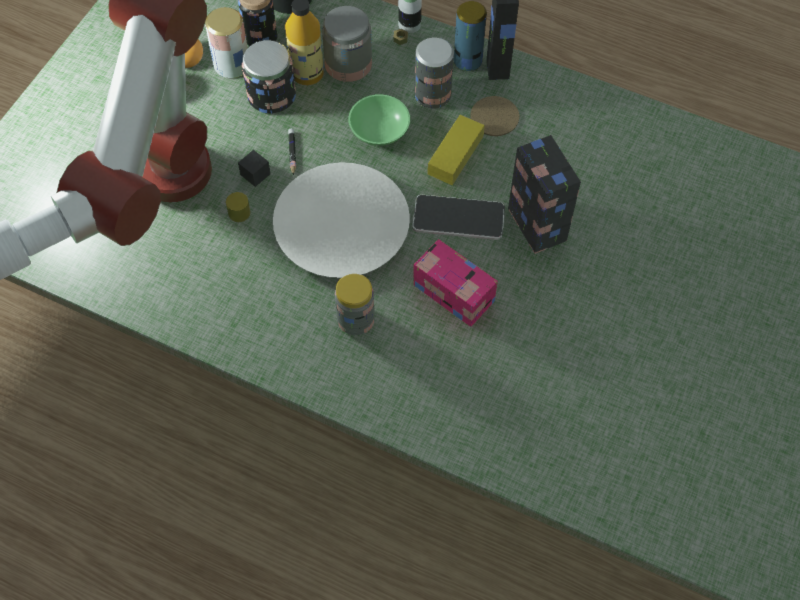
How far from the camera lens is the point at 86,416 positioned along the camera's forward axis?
2474mm

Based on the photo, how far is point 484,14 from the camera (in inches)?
80.60

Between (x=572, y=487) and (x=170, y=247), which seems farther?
(x=170, y=247)

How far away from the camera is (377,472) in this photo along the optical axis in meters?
2.414

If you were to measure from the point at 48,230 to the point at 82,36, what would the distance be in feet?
2.331

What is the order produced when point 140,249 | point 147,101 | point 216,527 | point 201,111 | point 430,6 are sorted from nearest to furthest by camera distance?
1. point 147,101
2. point 140,249
3. point 201,111
4. point 216,527
5. point 430,6

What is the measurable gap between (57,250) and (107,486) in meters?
0.634

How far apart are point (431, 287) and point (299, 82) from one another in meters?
0.507

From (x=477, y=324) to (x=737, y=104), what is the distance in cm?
131.4

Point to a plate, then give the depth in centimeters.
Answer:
[341, 219], 199.3 centimeters

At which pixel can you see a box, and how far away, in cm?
(454,282), 186.0 cm

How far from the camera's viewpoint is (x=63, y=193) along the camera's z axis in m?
1.629

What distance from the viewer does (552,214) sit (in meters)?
1.875

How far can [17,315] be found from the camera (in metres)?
2.591

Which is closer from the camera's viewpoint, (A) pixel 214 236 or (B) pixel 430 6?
(A) pixel 214 236

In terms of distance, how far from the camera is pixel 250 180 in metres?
2.025

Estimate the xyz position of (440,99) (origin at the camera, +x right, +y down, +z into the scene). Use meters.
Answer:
(0.072, -0.358, 2.090)

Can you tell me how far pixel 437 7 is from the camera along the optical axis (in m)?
3.033

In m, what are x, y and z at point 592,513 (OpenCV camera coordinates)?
(0.287, 0.318, 1.746)
